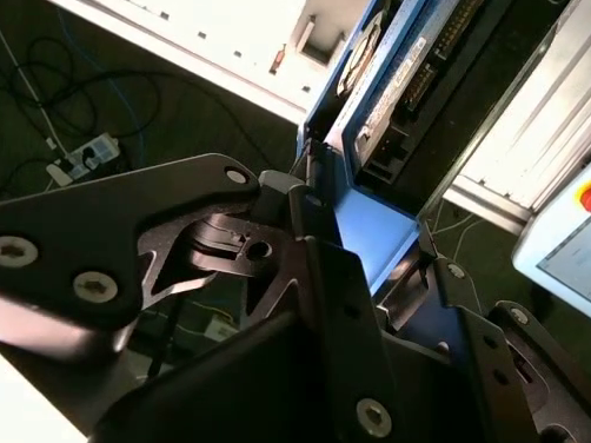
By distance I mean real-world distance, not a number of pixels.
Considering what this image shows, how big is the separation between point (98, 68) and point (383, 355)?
1430mm

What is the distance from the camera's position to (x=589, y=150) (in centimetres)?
52.5

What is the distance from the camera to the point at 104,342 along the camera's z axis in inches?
2.63

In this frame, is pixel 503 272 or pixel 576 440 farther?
pixel 503 272

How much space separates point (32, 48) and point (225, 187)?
4.769ft

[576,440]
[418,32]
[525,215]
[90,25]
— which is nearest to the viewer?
[576,440]

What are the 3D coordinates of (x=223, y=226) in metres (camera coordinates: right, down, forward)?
(-0.016, 0.001, 0.106)

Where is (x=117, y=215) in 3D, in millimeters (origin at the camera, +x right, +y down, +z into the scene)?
(-31, -1, 84)

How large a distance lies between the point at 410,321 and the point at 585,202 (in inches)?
19.13

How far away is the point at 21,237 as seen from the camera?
7.2 cm

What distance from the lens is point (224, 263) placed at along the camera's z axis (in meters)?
0.109

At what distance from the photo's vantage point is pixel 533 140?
522 mm

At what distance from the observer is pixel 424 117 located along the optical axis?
0.392 ft

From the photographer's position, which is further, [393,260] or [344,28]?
[344,28]

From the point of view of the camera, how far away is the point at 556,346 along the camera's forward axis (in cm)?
11.3

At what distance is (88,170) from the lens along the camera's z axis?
1441 mm

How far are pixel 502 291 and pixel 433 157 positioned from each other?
69.12 inches

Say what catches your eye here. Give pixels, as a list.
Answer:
- disk [403, 68]
